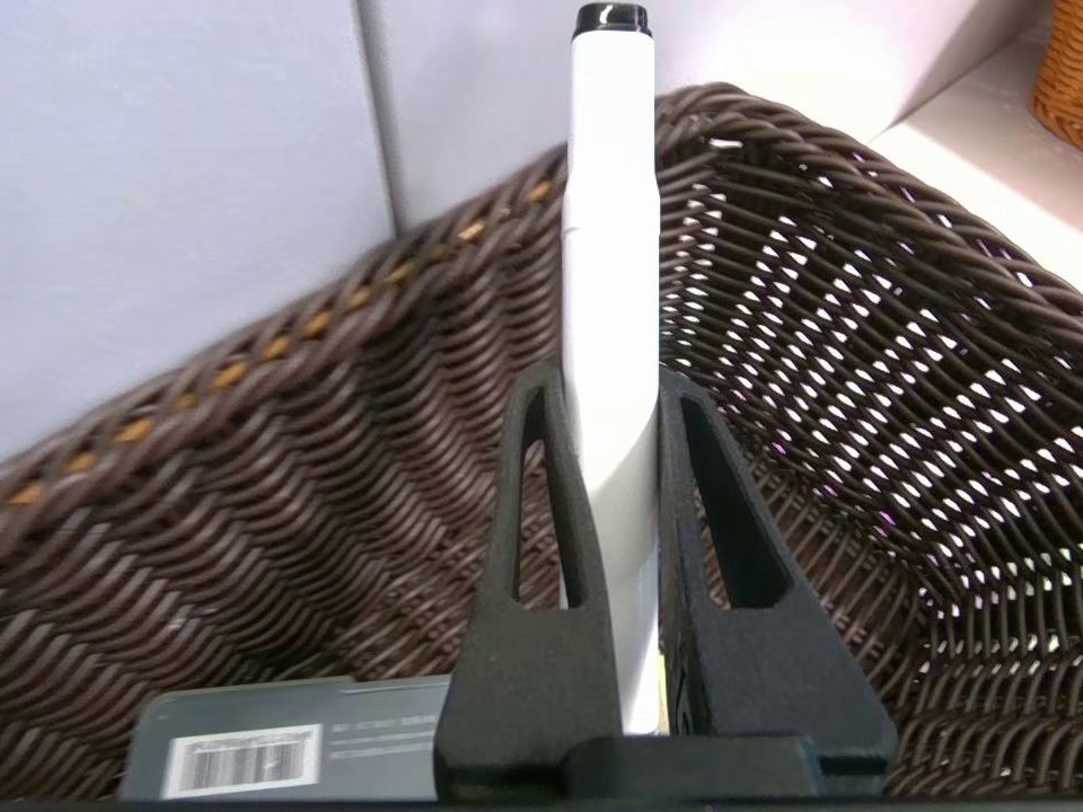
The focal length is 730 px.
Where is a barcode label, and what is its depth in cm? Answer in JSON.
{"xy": [284, 751], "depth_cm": 17.2}
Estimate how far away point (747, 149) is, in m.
0.20
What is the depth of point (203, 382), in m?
0.15
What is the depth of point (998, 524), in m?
0.20
